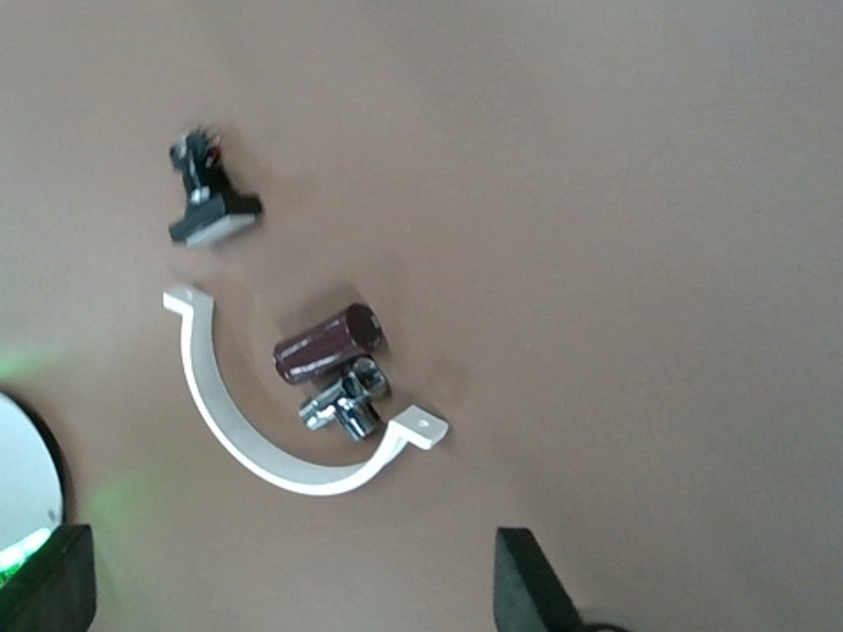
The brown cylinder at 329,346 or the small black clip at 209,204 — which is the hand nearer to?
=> That would be the brown cylinder.
